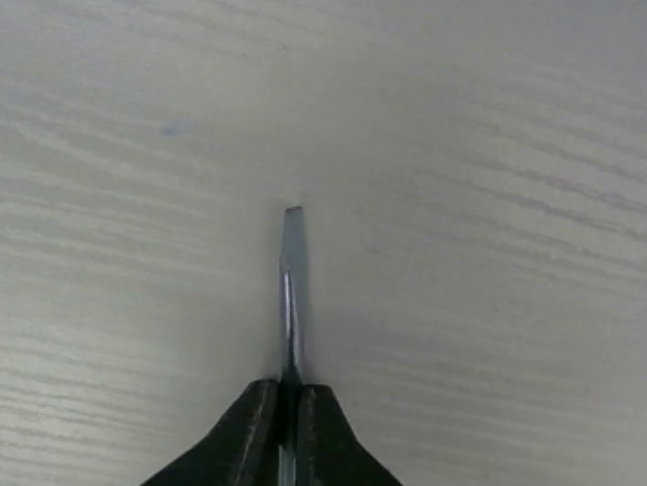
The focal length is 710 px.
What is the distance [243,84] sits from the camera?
0.130 m

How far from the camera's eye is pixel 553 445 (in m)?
0.148

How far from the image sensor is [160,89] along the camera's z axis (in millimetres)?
130

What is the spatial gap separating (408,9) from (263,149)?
35mm

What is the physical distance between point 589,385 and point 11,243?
0.391 feet

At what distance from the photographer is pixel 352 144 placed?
0.437ft

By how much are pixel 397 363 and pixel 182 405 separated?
0.045 metres

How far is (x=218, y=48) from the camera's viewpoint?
0.422 feet

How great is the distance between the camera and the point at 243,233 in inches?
5.36

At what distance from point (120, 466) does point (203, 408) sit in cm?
2.3

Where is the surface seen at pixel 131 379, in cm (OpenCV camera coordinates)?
(-3.9, 2.8, 14.2)

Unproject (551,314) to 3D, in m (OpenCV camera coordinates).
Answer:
(0.046, 0.015, 0.142)

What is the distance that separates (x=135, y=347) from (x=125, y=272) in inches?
0.61

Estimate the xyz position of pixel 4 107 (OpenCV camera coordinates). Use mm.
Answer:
(-58, -24, 130)

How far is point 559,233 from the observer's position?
0.138m

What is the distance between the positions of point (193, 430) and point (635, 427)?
94mm

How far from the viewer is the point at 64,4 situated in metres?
0.126

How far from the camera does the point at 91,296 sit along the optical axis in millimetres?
138
